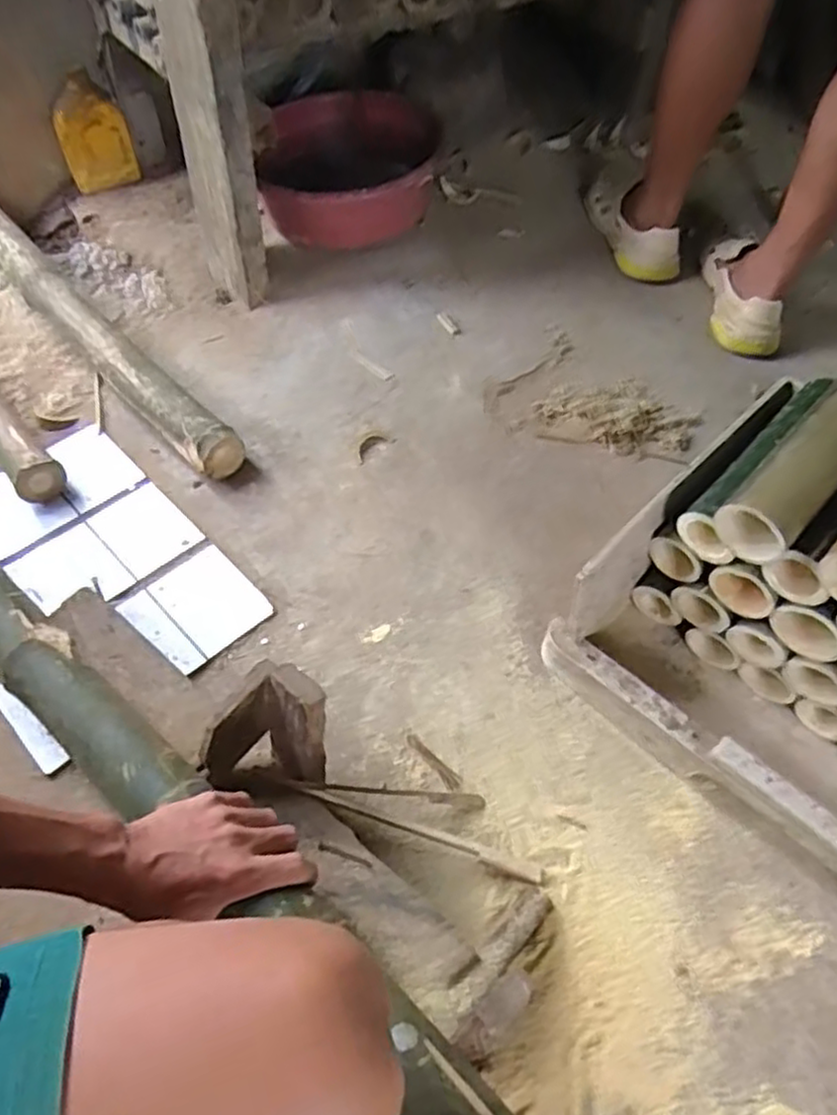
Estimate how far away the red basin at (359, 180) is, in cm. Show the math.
Endpoints: (255, 169), (433, 169)
Physical size: about 28.9 cm
Apparent size = 433 - 255 = 178 px
Focal length: about 740 px
Distance = focal length * physical size / apparent size = 740 * 28.9 / 178 = 120.1 cm
